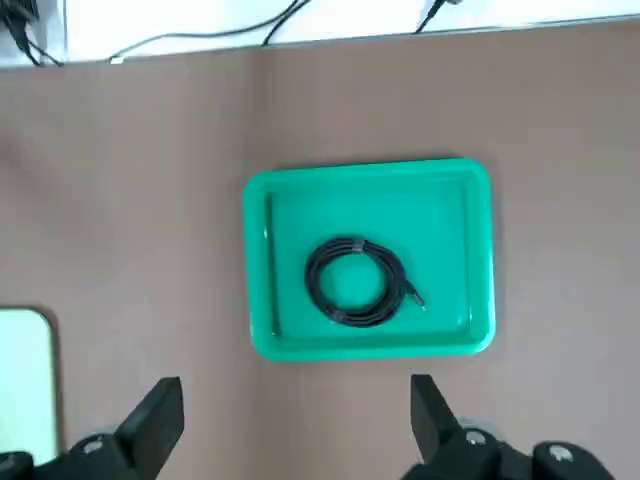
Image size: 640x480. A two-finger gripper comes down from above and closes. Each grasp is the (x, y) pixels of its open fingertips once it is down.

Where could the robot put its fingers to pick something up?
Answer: [[376, 278], [415, 275]]

